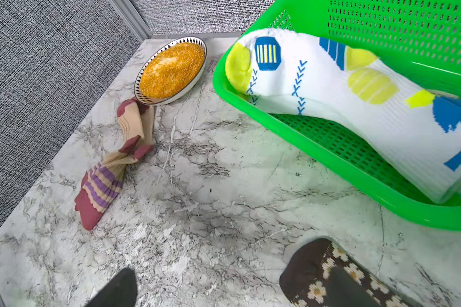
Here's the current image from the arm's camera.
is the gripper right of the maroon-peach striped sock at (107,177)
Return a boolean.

True

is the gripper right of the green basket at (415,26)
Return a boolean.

False

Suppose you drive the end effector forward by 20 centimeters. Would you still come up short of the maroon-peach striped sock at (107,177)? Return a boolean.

True

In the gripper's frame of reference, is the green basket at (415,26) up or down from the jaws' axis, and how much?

Up 8.2 centimeters

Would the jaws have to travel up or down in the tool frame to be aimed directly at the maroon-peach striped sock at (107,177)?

Down

